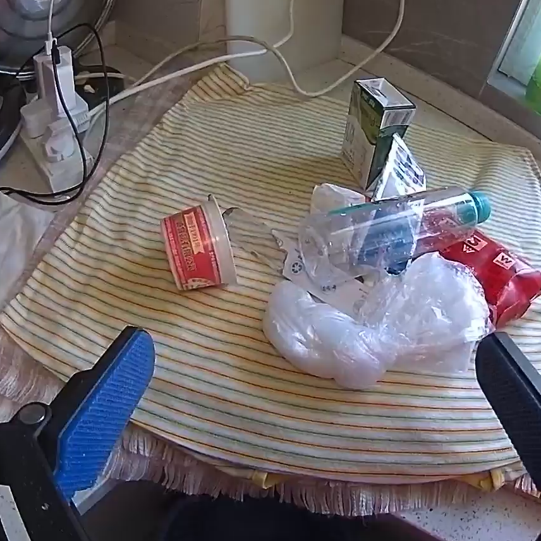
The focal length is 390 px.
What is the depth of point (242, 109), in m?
0.499
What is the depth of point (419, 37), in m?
0.586
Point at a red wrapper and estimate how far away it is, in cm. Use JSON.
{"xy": [499, 272], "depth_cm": 32.4}
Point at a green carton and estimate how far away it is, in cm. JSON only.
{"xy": [376, 126], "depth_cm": 37.8}
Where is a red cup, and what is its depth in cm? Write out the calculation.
Pixel: (196, 249)
Edges: (188, 206), (208, 287)
Size in the image = √((208 − 188)² + (287 − 206)²) = 83 px
True size ≈ 6.2 cm
Distance = focal length × true size ÷ size in the image = 390 × 6.2 ÷ 83 = 29.1 cm
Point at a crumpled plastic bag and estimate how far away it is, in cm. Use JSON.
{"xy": [361, 328], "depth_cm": 28.0}
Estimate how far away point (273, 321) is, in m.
0.287
